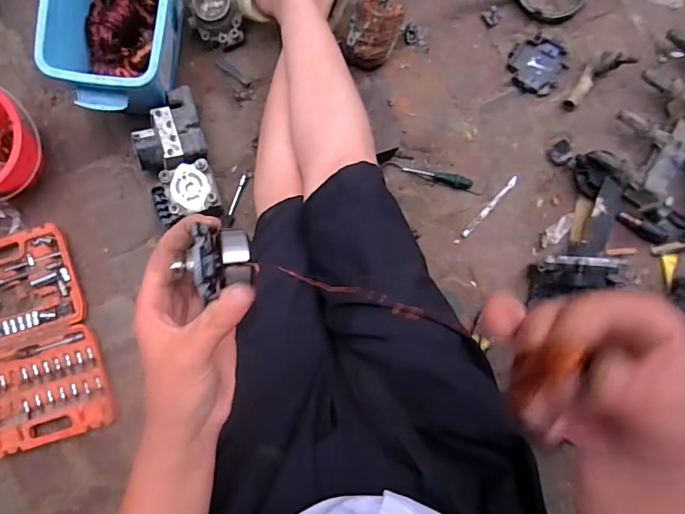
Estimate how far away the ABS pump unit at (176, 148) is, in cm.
78.5
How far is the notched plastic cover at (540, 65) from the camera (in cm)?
77.5
